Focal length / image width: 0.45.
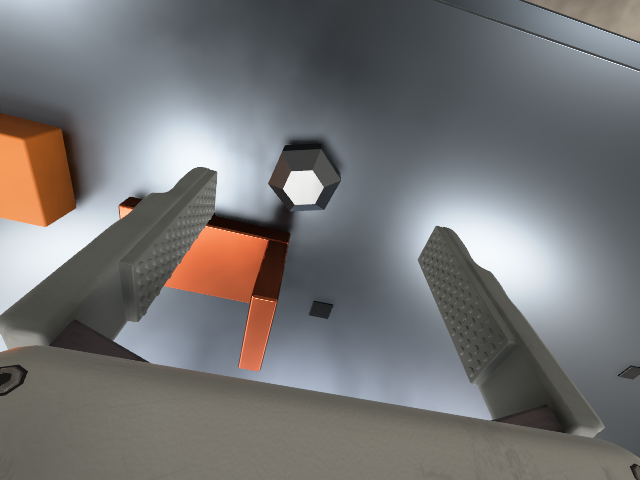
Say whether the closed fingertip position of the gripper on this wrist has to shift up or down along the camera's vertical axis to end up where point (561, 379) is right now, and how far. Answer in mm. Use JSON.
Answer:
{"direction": "down", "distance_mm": 47}

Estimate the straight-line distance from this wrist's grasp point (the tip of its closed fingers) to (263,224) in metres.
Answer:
0.133

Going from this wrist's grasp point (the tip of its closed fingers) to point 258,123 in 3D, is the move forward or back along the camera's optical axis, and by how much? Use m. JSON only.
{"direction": "forward", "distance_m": 0.077}

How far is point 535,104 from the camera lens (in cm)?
21.2

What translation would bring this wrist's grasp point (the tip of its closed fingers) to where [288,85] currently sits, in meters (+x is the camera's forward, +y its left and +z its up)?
(0.063, 0.025, 0.097)

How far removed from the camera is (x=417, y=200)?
9.96 inches

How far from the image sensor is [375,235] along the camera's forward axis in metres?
0.272

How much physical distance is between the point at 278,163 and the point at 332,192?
0.150 ft

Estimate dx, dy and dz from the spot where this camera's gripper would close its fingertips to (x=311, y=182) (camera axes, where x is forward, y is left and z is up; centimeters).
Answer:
(7.1, 0.9, 3.1)

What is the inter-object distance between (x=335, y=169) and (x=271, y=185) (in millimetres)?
50

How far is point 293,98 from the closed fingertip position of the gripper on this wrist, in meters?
0.114

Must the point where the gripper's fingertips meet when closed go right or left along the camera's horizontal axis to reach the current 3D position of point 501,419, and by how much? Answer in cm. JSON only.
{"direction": "right", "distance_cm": 3.9}

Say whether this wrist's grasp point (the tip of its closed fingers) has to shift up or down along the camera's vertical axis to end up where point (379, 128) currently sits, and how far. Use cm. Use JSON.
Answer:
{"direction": "up", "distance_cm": 7.3}

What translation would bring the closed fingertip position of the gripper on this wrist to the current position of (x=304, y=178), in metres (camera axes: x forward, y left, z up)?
(0.069, 0.014, 0.034)

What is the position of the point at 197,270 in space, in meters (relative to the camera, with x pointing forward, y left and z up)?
(0.274, 0.111, -0.028)

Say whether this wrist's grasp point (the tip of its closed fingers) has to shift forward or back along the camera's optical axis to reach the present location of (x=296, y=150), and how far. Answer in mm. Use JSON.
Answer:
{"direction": "forward", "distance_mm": 71}

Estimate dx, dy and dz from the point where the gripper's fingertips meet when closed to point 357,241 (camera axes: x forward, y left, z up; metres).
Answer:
(0.130, -0.032, -0.011)

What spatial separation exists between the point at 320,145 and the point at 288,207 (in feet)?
0.174

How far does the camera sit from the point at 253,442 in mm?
38

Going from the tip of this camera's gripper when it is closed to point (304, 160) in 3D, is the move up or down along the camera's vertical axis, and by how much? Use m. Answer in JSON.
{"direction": "up", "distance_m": 0.047}
